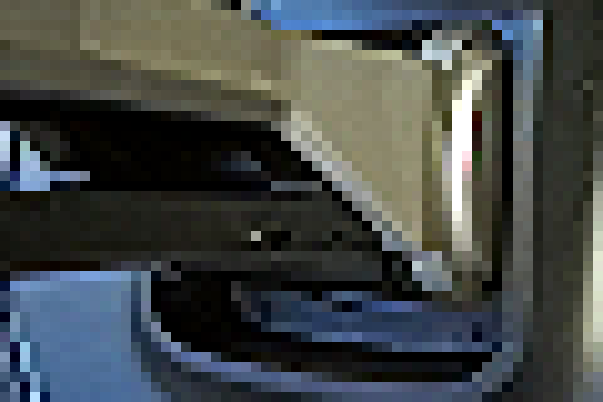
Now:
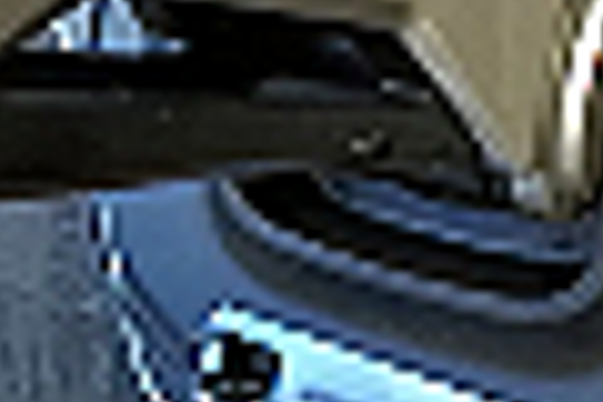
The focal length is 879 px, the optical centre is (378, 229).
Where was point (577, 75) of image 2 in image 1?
[455, 160]
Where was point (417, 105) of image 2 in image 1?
[306, 196]
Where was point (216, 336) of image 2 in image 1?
out of view
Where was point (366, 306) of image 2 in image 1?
out of view
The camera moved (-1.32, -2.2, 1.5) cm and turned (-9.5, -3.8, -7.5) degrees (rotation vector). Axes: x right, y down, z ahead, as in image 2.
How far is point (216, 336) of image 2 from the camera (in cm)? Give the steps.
In image 1: out of view, so can't triangulate
Depth by eye ≈ 49.7 cm
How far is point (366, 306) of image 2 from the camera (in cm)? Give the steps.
In image 1: out of view, so can't triangulate
Depth by eye ≈ 46.1 cm
